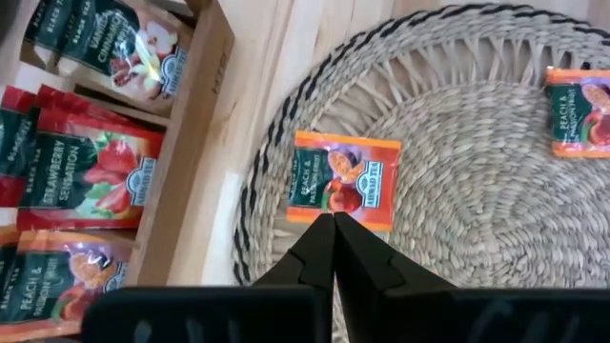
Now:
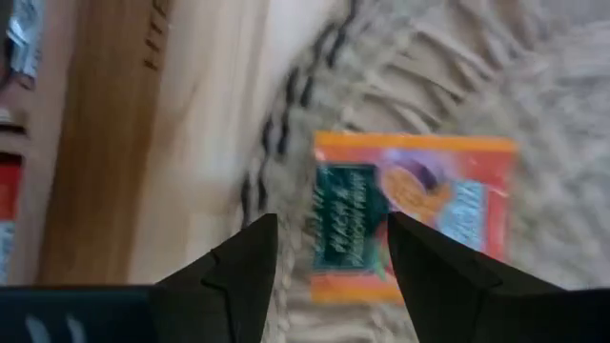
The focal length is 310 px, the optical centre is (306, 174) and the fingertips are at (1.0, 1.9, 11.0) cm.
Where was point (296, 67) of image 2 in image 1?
[289, 97]
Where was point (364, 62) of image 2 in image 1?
[324, 97]
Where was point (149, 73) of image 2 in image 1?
[213, 95]
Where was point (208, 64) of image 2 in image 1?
[243, 93]
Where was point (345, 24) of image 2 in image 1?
[316, 76]
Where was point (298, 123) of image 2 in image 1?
[287, 126]
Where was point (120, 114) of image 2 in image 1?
[199, 115]
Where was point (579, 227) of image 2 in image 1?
[436, 193]
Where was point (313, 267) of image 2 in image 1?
[288, 203]
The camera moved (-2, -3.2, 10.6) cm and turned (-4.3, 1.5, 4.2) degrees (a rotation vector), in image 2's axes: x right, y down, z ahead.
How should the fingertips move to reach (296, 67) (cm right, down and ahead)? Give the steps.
Same point in image 1: (289, 97)
Lens distortion: small
Corrected for the turn = (289, 97) rotated by (4.3, -1.5, -4.2) degrees = (274, 73)
Disparity in x = 274 − 296 = -22 px
Pixels from centre = 274 − 306 = -32 px
Depth = (focal length × move right − pixels from centre × move ahead) ÷ disparity = (310 × (-2) − (-32) × 10.6) ÷ (-22) = (-620 − (-339.2)) ÷ (-22) = -280.8 ÷ (-22) = 12.8 cm
Right of the camera = (x − centre x) × depth ÷ focal length = (296 − 306) × 12.8 ÷ 310 = -0.4 cm
Down from the camera = (y − centre y) × depth ÷ focal length = (67 − 174) × 12.8 ÷ 310 = -4.4 cm
Offset = (right, down, depth) − fingertips = (-0.4, -4.4, 12.8) − (1.0, 1.9, 11.0) = (-1.4, -6.3, 1.8) cm
Between the fingers? no
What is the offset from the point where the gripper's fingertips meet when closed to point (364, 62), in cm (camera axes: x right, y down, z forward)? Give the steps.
Same point in image 1: (324, 97)
Lens distortion: small
Corrected for the turn = (324, 97) rotated by (4.3, -1.5, -4.2) degrees = (310, 71)
Disparity in x = 310 − 364 = -54 px
Pixels from centre = 310 − 306 = 4 px
Depth = (focal length × move right − pixels from centre × move ahead) ÷ disparity = (310 × (-2) − 4 × 10.6) ÷ (-54) = (-620 − 42.4) ÷ (-54) = -662.4 ÷ (-54) = 12.3 cm
Right of the camera = (x − centre x) × depth ÷ focal length = (364 − 306) × 12.3 ÷ 310 = 2.3 cm
Down from the camera = (y − centre y) × depth ÷ focal length = (62 − 174) × 12.3 ÷ 310 = -4.4 cm
Offset = (right, down, depth) − fingertips = (2.3, -4.4, 12.3) − (1.0, 1.9, 11.0) = (1.3, -6.3, 1.3) cm
Between the fingers? no
